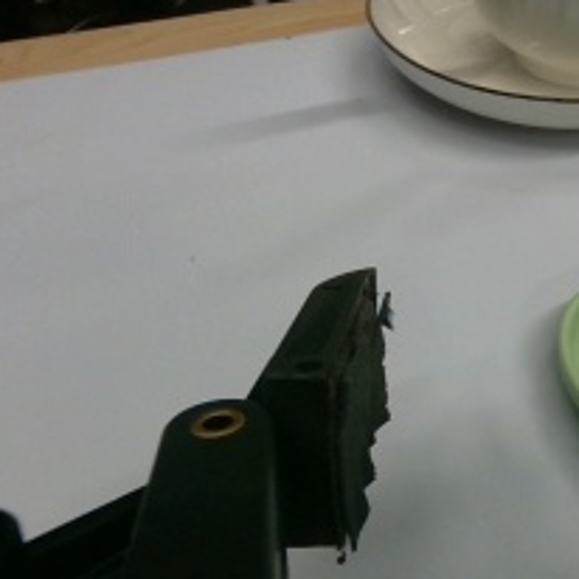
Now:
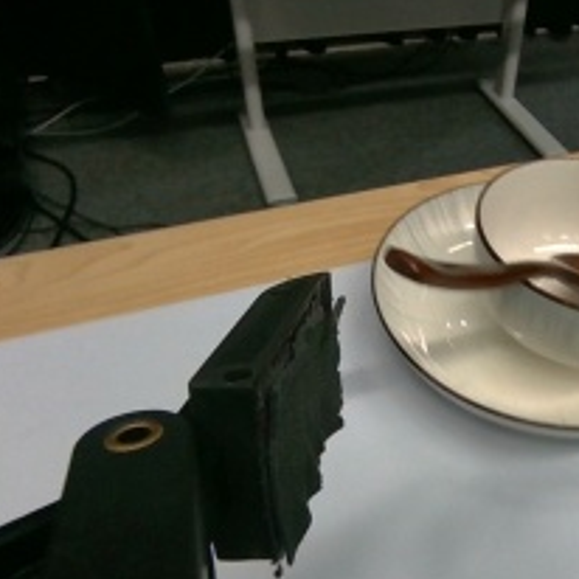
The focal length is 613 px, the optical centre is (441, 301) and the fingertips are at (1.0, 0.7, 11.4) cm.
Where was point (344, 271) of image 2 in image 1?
[342, 32]
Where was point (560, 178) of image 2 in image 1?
out of view
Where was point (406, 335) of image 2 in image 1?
[411, 48]
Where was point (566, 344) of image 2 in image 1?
[558, 23]
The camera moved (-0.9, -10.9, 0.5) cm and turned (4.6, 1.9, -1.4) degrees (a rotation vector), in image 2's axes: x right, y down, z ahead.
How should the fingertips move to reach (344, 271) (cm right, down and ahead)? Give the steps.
In image 1: (342, 32)
Lens distortion: small
Without the rotation = (342, 32) rotated by (-4.6, -1.9, 1.4) degrees = (330, 85)
Disparity in y = 85 - 271 = -186 px
Pixels from centre = 85 - 301 = -216 px
Depth = (focal length * move down - pixels from centre * move ahead) / disparity = (613 * (-10.9) - (-216) * 0.5) / (-186) = (-6681.7 - (-108)) / (-186) = -6573.7 / (-186) = 35.3 cm
Right of the camera = (x - centre x) * depth / focal length = (344 - 441) * 35.3 / 613 = -5.6 cm
Down from the camera = (y - centre y) * depth / focal length = (271 - 301) * 35.3 / 613 = -1.7 cm
Offset = (right, down, depth) - fingertips = (-5.6, -1.7, 35.3) - (1.0, 0.7, 11.4) = (-6.6, -2.4, 23.9) cm
Between the fingers? no
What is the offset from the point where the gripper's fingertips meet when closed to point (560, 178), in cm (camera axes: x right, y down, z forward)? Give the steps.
In image 1: out of view, so can't triangulate
Depth ~ 31.0 cm
Right of the camera = (x - centre x) * depth / focal length = (560 - 441) * 31.0 / 613 = 6.0 cm
Down from the camera = (y - centre y) * depth / focal length = (178 - 301) * 31.0 / 613 = -6.2 cm
Offset = (right, down, depth) - fingertips = (6.0, -6.2, 31.0) - (1.0, 0.7, 11.4) = (5.0, -6.9, 19.6) cm
Between the fingers? no
